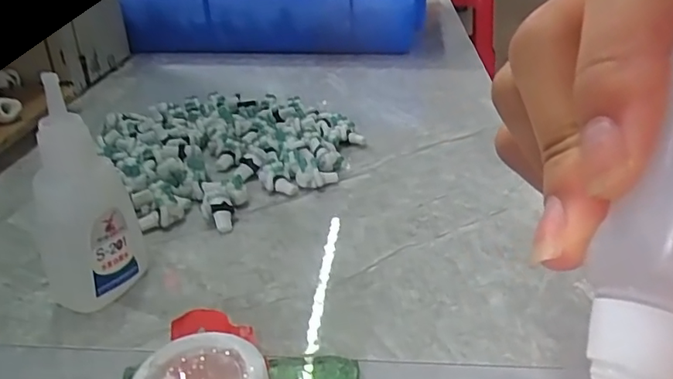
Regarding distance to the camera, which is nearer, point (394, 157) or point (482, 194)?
point (482, 194)

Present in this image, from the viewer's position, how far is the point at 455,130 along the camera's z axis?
0.324 meters

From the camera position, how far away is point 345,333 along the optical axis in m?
0.181

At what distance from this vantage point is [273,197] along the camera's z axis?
0.848ft

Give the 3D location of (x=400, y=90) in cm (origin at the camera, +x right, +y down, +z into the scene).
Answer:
(4.5, -6.9, 39.0)

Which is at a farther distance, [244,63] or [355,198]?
[244,63]

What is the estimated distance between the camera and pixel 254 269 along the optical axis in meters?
0.212

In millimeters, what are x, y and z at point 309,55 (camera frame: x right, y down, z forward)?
(-22, -113, 469)

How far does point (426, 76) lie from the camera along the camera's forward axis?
41.5 cm

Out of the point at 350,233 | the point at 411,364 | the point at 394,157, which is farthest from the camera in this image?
the point at 394,157

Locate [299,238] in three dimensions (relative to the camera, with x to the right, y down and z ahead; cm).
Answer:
(-1.5, 2.0, 23.2)

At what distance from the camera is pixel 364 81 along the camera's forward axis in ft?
1.342

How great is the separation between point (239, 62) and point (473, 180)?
0.259 meters

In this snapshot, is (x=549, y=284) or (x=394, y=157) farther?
(x=394, y=157)

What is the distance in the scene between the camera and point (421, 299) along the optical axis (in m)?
0.194

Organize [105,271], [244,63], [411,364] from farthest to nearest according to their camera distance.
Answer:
[244,63] > [105,271] > [411,364]

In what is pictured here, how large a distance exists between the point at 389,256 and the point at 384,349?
0.049m

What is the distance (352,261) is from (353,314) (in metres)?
0.030

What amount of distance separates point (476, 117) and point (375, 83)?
90 mm

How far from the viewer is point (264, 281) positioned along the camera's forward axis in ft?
0.673

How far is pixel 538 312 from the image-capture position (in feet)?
0.617

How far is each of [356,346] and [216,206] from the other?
0.300 ft

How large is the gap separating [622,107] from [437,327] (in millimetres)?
107
